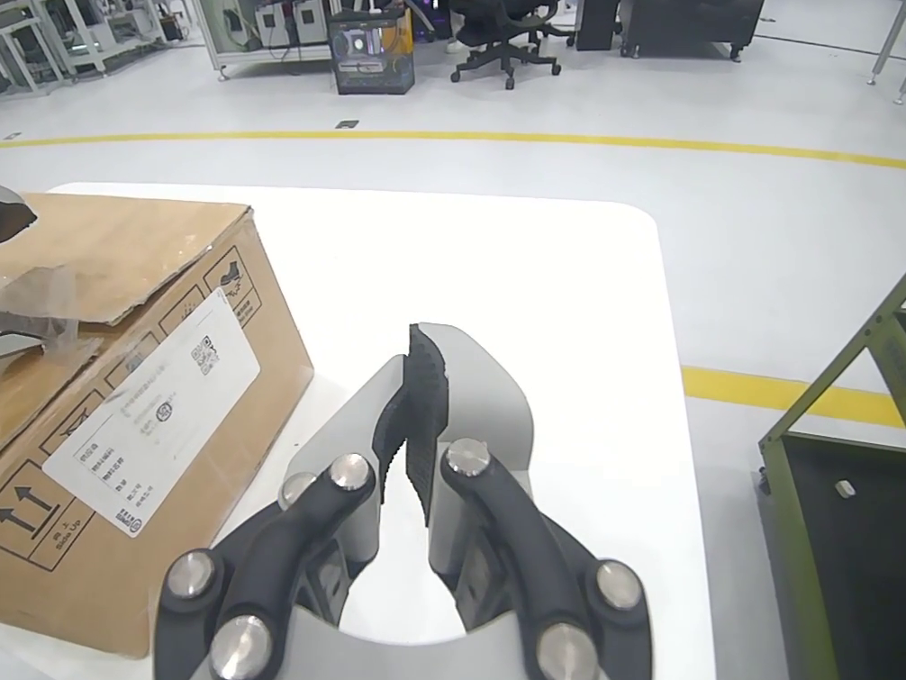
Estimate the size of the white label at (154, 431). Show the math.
Real span ≈ 12.1 cm
Endpoints: (85, 503), (246, 339)
Span in the image = √((246 − 85)² + (503 − 339)²) = 230 px
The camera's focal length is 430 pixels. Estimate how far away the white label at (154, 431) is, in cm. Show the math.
Distance = focal length × real span / span in the image = 430 × 12.1 / 230 = 22.6 cm
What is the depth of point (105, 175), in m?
2.265
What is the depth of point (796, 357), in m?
1.072
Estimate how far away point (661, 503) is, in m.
0.282
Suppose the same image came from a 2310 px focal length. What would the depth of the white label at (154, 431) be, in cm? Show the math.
Distance = focal length × real span / span in the image = 2310 × 12.1 / 230 = 121.5 cm
